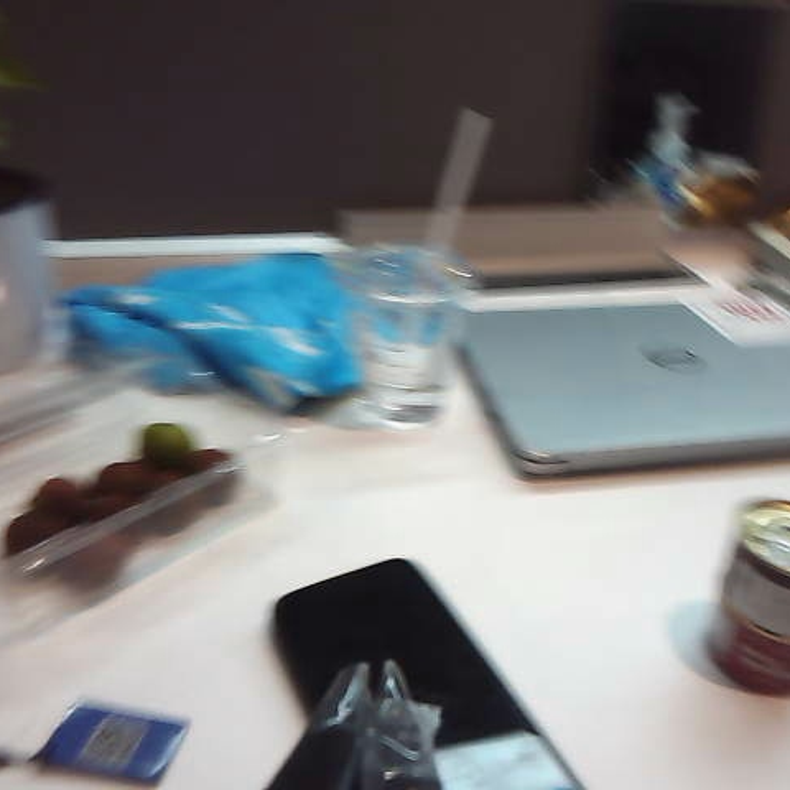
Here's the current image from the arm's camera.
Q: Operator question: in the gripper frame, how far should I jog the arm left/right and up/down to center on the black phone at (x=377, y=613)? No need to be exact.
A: left 2 centimeters, then down 18 centimeters
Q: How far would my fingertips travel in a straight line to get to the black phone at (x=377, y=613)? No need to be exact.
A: 27 centimeters
